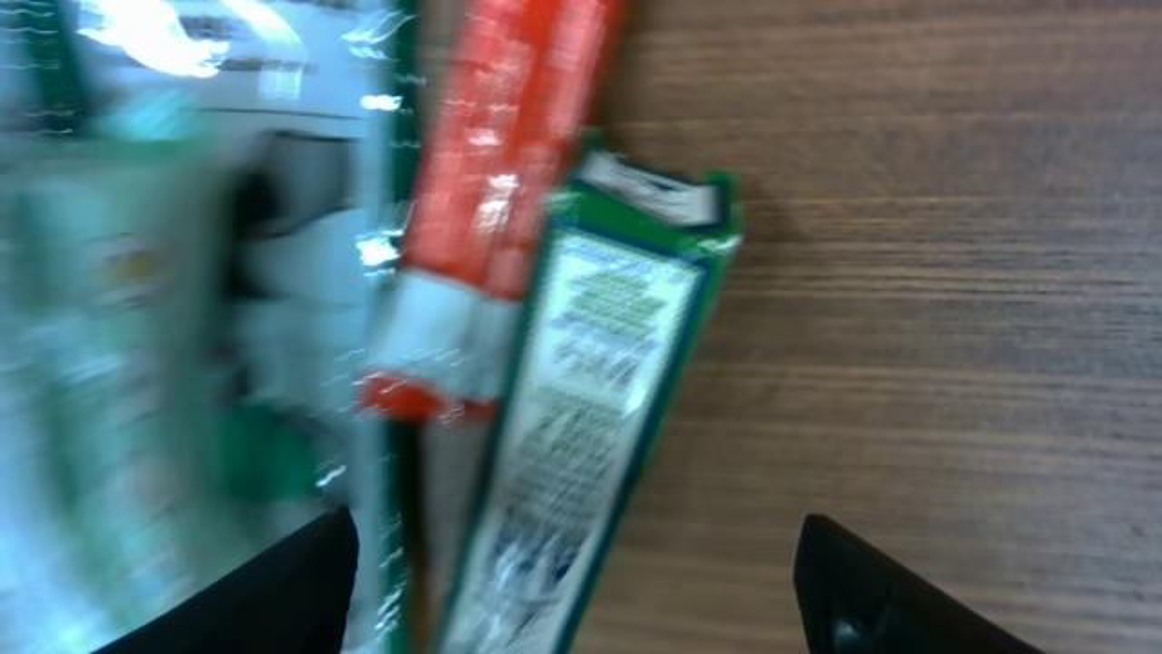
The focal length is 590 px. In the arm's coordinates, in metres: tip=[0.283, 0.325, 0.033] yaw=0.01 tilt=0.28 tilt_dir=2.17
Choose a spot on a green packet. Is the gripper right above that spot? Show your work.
Green packet: pixel (643, 229)
Going straight down, the gripper lands at: (581, 518)
Offset right in the picture ~ 0.009 m
Offset up in the picture ~ 0.050 m
Picture right, in the arm's axes = (cos(yaw), sin(yaw)) = (cos(0.01), sin(0.01)) = (1.000, 0.010)
Picture up, in the arm's axes = (-sin(yaw), cos(yaw)) = (-0.010, 1.000)
Move = offset right * picture right + offset up * picture up = 0.009 * (1.000, 0.010) + 0.050 * (-0.010, 1.000) = (0.008, 0.050) m
New position = tip + move = (0.283, 0.325) + (0.008, 0.050) = (0.291, 0.375) m
Distance to move = sqrt(0.008**2 + 0.050**2) = 0.051 m
Lined up (within 0.02 m)? 0.051 >= 0.02, so no
